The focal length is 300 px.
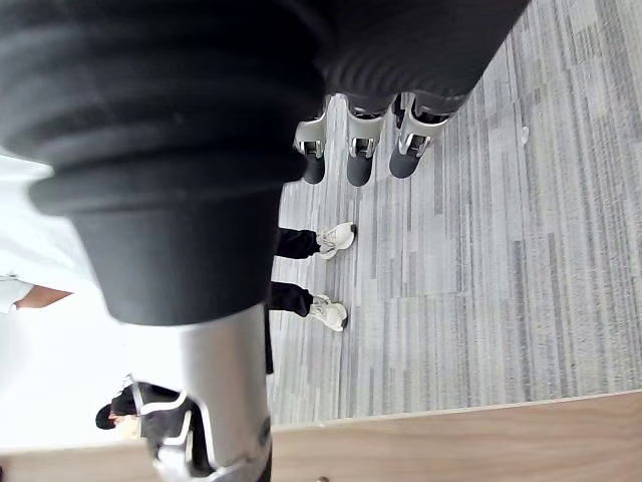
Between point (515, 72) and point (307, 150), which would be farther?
point (515, 72)

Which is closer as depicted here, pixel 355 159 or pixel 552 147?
pixel 355 159

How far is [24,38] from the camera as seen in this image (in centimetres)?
4.1

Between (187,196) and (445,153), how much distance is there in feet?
3.50

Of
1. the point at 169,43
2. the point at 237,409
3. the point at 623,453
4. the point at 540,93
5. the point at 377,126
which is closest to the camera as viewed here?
the point at 169,43

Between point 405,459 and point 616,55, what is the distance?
2.887 ft

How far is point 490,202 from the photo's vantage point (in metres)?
0.80

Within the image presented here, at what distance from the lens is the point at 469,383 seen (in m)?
0.76

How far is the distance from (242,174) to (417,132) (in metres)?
0.10

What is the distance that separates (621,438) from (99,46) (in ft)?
1.66

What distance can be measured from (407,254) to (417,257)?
0.05 metres

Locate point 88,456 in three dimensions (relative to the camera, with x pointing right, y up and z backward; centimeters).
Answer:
(-11.2, -10.1, -14.8)

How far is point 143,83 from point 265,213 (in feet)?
0.09

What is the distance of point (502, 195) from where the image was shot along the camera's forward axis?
0.77 metres

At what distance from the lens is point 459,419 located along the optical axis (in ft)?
0.77

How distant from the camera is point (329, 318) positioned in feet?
4.41

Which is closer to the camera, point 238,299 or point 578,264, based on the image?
point 238,299

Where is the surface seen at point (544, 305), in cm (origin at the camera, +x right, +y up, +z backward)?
(49.3, -11.2, -64.0)

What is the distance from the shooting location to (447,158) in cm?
95.8

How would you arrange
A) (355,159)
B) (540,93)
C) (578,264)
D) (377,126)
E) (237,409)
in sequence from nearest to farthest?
1. (237,409)
2. (377,126)
3. (355,159)
4. (578,264)
5. (540,93)

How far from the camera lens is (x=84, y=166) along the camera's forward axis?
2.03 inches

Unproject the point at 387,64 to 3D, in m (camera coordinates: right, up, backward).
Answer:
(0.017, 0.043, -0.068)

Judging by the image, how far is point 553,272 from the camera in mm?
636
